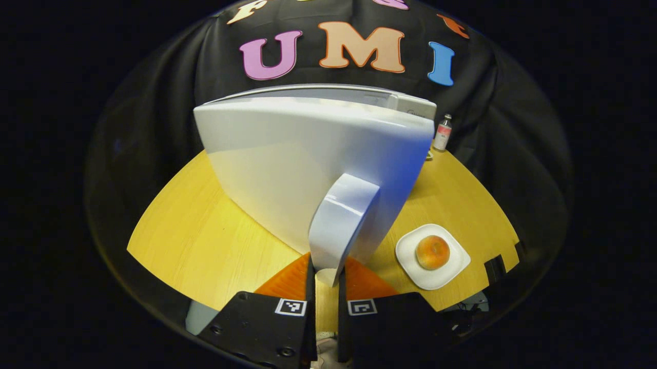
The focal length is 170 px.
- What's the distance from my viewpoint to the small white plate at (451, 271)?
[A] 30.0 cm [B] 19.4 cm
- B
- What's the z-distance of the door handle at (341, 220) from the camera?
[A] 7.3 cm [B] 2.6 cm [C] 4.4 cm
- A
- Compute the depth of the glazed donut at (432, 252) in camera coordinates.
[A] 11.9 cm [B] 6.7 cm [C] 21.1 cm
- C
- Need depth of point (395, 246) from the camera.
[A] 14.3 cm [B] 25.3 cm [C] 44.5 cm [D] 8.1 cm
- B
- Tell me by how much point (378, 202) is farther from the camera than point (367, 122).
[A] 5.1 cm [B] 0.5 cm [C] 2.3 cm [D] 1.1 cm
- C
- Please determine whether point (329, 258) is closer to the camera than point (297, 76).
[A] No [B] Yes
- B
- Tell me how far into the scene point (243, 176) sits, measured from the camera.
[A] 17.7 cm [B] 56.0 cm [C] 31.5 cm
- A
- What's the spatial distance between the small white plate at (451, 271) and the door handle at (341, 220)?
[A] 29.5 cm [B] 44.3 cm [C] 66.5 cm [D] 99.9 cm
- A
